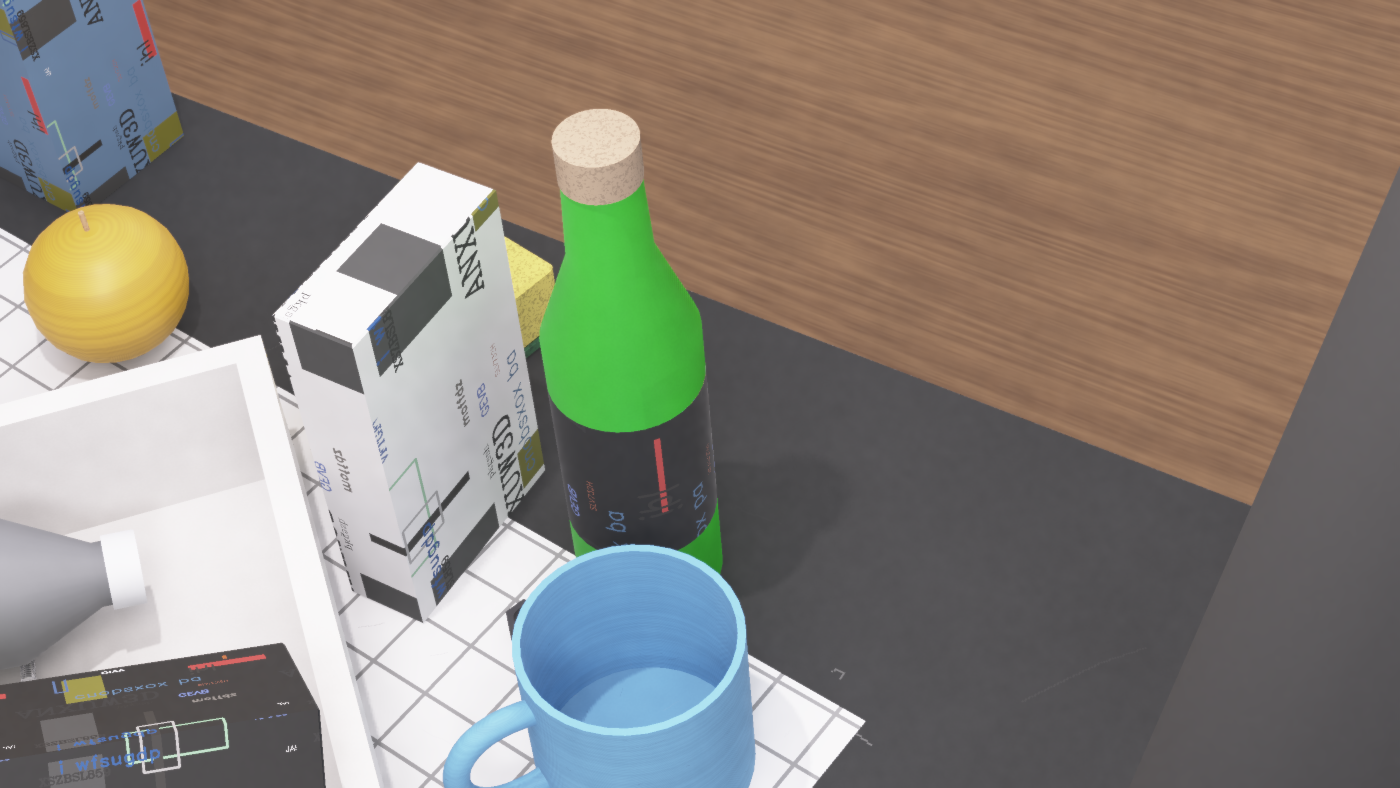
How distant is the bottle at (625,358) from the box at (415,388)?
=> Straight line: 9.1 centimeters.
How distant is the mug at (626,672) from the spot at (175,440)?
=> Straight line: 21.6 centimeters.
How distant is the spot at (85,668) from the spot at (503,386)?
=> Straight line: 20.3 centimeters.
How distant is the spot at (1359,239) from the spot at (89,131)?
=> Straight line: 125.7 centimeters.
